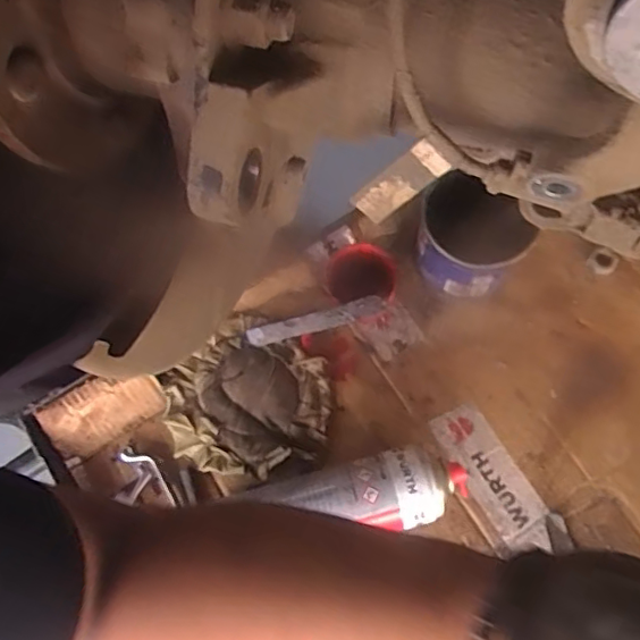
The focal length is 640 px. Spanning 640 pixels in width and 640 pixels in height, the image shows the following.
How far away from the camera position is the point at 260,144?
0.760ft

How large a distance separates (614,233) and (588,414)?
1.298 ft

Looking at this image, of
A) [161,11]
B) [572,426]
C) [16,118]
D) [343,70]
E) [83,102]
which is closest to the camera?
[161,11]

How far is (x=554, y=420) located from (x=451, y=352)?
110 mm

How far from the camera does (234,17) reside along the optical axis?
204 mm

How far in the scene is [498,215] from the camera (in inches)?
23.31

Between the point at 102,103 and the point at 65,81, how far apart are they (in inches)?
1.13

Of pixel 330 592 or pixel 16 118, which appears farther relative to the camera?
pixel 330 592

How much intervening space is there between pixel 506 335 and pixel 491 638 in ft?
1.24

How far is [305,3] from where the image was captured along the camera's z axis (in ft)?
0.72

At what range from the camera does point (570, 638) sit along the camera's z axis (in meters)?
0.23

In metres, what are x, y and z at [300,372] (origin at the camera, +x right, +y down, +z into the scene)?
(-0.019, 0.049, 0.595)

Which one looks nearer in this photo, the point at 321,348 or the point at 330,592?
the point at 330,592

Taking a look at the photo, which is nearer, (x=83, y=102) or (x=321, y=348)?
(x=83, y=102)

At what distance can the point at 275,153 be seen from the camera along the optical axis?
245mm

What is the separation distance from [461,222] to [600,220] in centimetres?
38.7

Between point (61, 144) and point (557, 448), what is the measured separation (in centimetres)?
48.0

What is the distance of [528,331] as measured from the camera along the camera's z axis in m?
0.60

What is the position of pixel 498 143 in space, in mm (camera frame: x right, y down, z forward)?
(70, -69, 249)

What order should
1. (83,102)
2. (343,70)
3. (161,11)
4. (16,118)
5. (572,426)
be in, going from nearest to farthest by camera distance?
(161,11) → (343,70) → (16,118) → (83,102) → (572,426)

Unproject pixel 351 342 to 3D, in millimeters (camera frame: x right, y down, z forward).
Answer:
(30, 21, 613)

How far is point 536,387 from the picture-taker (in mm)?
588

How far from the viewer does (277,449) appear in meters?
0.56
